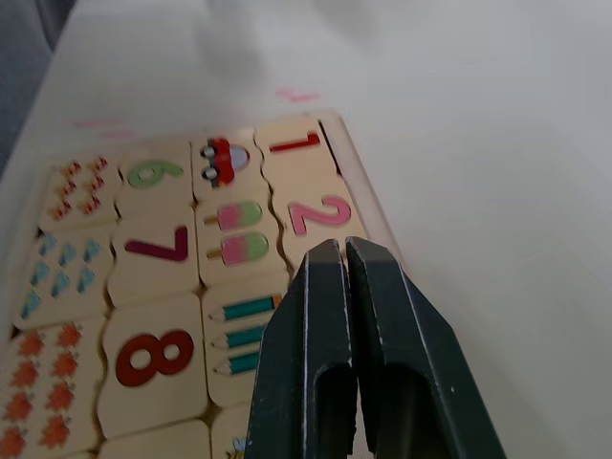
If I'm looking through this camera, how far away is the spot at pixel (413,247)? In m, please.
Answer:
Approximately 0.125 metres.
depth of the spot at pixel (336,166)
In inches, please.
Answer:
Approximately 5.8 inches.
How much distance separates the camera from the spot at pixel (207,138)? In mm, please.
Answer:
Approximately 159 millimetres.
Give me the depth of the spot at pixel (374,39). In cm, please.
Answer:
Approximately 20.6 centimetres.
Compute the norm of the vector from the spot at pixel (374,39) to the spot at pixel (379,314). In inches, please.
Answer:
Approximately 7.4 inches.
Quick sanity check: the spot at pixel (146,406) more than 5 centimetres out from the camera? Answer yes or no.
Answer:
Yes.
